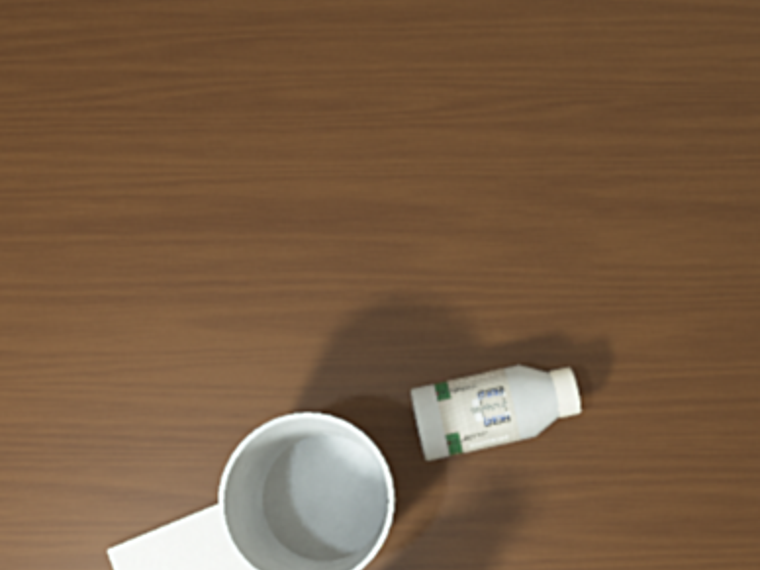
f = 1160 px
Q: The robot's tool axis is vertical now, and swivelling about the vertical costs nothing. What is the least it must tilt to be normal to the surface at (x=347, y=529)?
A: about 0 degrees
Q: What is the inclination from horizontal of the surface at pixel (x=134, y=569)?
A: about 0 degrees
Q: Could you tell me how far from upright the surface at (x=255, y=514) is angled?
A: about 6 degrees
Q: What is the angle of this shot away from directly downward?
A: about 10 degrees
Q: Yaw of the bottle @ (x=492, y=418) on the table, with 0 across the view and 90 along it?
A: about 12 degrees
